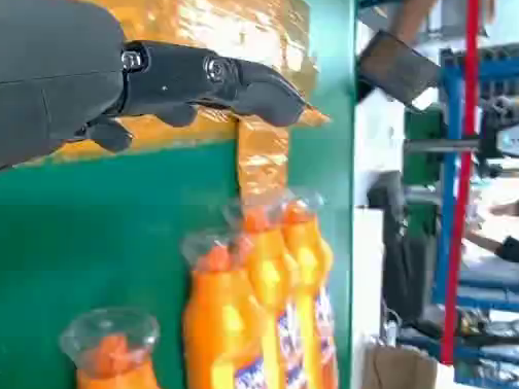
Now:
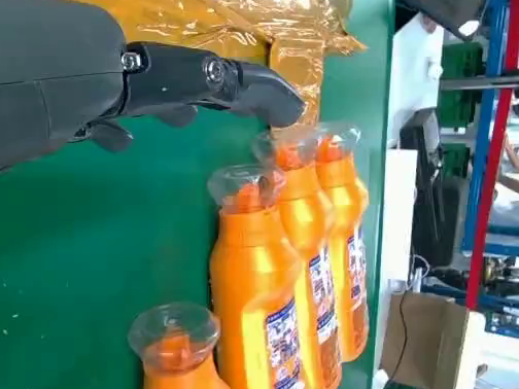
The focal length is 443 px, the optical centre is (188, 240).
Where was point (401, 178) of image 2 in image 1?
[368, 236]
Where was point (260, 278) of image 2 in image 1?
[229, 333]
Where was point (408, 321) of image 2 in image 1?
[381, 374]
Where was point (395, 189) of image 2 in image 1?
[364, 246]
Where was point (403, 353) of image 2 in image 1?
out of view
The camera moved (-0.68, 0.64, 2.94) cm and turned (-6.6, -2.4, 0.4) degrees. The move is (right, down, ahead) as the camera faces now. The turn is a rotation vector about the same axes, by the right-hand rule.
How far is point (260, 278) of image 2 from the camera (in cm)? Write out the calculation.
Same point in image 1: (229, 333)
Lens distortion: small
With the camera's turn undone = (229, 333) rotated by (6.6, 2.4, -0.4) degrees = (247, 281)
Shift in x = 247 − 260 = -13 px
Pixels from centre = 247 − 188 = 59 px
Depth = (focal length × move right − pixels from centre × move ahead) ÷ shift = (443 × (-0.68) − 59 × 2.94) ÷ (-13) = (-301.24 − 173.46) ÷ (-13) = -474.7 ÷ (-13) = 36.5 cm
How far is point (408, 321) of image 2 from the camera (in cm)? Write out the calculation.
Same point in image 1: (381, 374)
Lens distortion: small
With the camera's turn undone = (381, 374) rotated by (6.6, 2.4, -0.4) degrees = (399, 321)
Shift in x = 399 − 408 = -9 px, too small to triangulate
Depth ≈ 105.4 cm
